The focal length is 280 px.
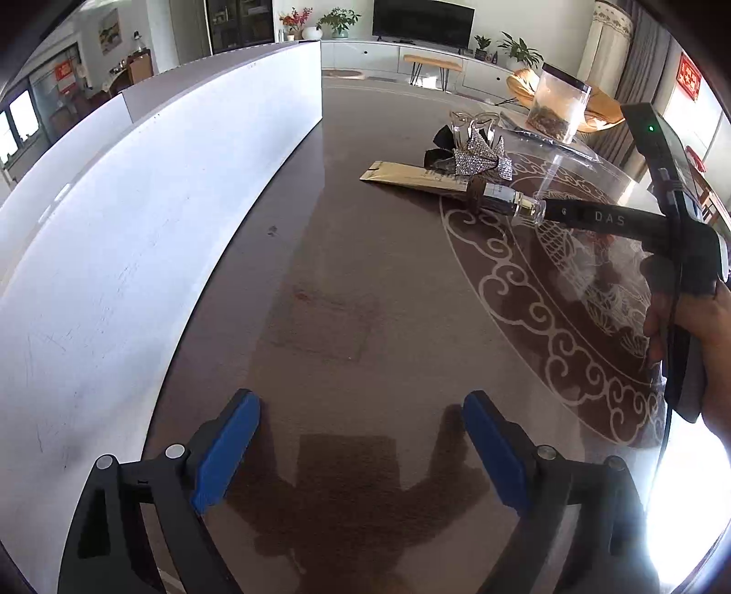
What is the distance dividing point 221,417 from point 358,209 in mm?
146

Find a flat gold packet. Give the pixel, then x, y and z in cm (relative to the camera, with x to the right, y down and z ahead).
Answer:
(411, 176), at (3.9, -10.3, 18.5)

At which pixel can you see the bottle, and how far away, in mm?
(507, 204), 160 mm

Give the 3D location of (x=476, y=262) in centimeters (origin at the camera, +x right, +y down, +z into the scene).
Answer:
(7.2, -3.3, 15.7)

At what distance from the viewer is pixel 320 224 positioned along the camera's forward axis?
0.548 ft

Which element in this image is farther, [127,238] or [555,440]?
[555,440]

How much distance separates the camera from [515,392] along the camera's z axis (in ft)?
0.392

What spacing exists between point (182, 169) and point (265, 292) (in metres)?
0.079

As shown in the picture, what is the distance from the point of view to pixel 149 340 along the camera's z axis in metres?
0.109

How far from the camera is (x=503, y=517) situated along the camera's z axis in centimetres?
9.0

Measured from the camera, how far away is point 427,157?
189 mm

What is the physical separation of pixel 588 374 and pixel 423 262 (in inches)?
4.86

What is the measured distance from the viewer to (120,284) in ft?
0.279

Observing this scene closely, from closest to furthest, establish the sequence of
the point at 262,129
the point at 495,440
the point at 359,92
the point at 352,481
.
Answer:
the point at 495,440 → the point at 352,481 → the point at 262,129 → the point at 359,92

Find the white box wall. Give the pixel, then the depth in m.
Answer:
(151, 220), 0.095 m

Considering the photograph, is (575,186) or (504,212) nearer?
(504,212)

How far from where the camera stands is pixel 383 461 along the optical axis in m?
0.105

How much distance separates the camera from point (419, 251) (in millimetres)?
159

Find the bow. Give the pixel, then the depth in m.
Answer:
[475, 158], 0.169 m

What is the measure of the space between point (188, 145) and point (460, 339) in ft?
0.549

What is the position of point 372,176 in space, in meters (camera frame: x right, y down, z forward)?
(0.011, -0.105, 0.192)
